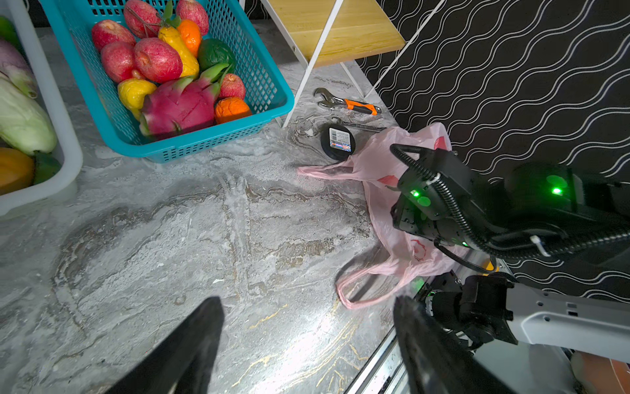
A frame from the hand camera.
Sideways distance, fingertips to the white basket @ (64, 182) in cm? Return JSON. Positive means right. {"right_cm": -24.0}
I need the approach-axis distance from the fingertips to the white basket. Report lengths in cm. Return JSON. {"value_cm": 13.6}
